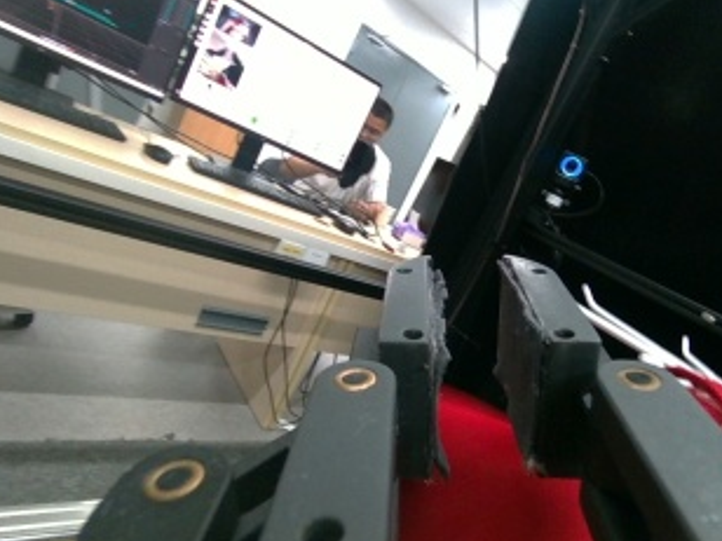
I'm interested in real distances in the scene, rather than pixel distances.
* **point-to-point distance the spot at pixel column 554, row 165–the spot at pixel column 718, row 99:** 0.43 meters.
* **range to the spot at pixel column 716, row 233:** 1.08 meters.
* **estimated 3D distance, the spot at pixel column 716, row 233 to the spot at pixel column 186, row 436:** 1.51 meters.
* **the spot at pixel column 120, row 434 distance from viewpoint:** 1.45 meters.
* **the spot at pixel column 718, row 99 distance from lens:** 1.12 meters.
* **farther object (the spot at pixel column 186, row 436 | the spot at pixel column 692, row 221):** The spot at pixel column 186, row 436.
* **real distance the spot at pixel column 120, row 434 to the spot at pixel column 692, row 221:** 1.57 meters.
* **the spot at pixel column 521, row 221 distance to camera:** 1.45 meters.
